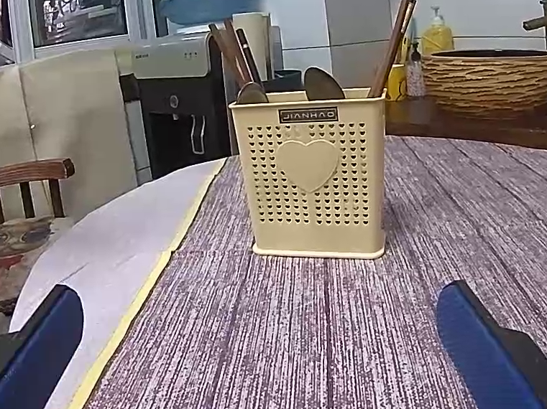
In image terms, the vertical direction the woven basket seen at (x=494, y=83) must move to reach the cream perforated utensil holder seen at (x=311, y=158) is down.
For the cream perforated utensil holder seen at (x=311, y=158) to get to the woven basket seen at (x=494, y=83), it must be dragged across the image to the right.
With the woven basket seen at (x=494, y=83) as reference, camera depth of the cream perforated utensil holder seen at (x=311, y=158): closer.
